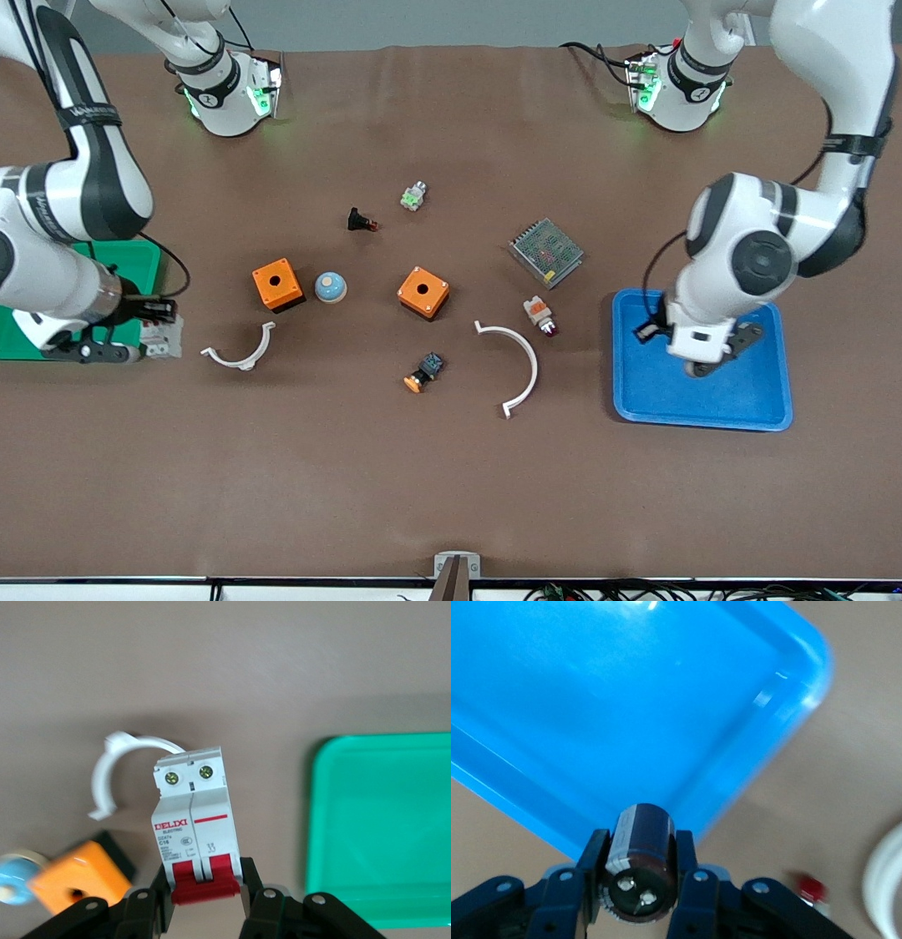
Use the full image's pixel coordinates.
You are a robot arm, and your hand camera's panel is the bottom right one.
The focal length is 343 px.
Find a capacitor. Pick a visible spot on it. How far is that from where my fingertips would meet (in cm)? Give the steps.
Where the fingertips would meet: pixel (641, 862), depth: about 16.4 cm
Capacitor: pixel (640, 857), depth: about 12.3 cm
Ahead = object depth - fingertip depth = 12.3 - 16.4 = -4.1 cm
Right of the fingertips: about 0.2 cm
Down from the fingertips: about -1.7 cm
Distance = sqrt(ahead^2 + right^2 + down^2) = sqrt((-4.1)^2 + 0.2^2 + (-1.7)^2) = 4.4 cm
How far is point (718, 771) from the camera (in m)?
0.28
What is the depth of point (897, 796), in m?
0.29
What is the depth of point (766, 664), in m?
0.27
